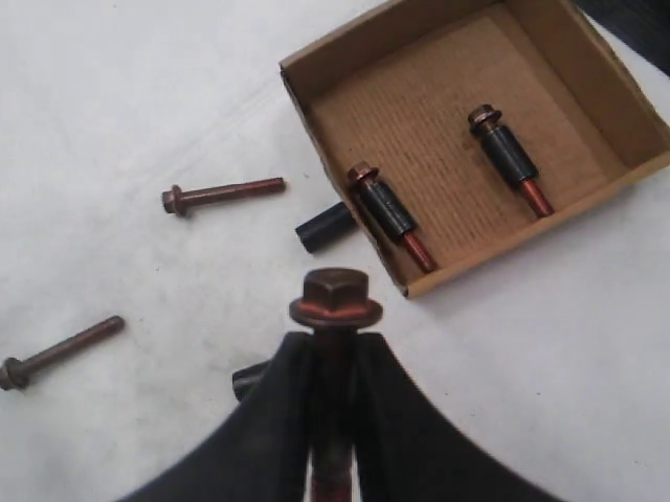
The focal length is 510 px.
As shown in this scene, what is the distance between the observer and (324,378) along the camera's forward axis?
0.350 ft

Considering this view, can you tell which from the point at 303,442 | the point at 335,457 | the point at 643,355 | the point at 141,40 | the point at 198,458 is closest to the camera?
the point at 198,458

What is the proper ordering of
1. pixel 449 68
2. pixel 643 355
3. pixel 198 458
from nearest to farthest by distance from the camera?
pixel 198 458 → pixel 643 355 → pixel 449 68

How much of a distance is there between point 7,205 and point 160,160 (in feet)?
0.35

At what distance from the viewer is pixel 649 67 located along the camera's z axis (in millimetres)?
312

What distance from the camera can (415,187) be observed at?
0.31 m

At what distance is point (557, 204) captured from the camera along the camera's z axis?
0.30 meters

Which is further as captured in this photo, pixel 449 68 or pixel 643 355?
pixel 449 68

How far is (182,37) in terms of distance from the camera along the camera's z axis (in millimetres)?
352

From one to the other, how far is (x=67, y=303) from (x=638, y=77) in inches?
14.79

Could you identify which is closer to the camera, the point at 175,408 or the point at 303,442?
the point at 303,442

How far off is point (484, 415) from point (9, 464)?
0.908 feet

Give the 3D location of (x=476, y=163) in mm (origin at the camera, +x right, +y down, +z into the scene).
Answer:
(83, -39, 307)

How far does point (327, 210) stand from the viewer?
303 millimetres

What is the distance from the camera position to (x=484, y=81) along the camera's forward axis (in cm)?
31.8

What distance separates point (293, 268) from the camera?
0.31 m

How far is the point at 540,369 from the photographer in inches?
11.05

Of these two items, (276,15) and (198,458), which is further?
(276,15)

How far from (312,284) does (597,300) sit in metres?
0.23

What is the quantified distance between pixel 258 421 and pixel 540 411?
242 mm

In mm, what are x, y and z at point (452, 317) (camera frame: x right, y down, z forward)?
(65, 51, 292)

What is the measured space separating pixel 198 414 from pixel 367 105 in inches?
8.35

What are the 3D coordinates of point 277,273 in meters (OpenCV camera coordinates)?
(-0.036, 0.027, 0.309)
